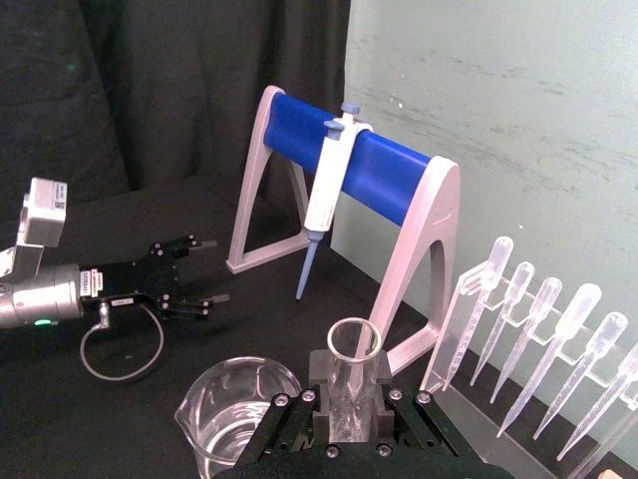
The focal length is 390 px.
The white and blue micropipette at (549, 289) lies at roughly 30.1 cm from the camera.
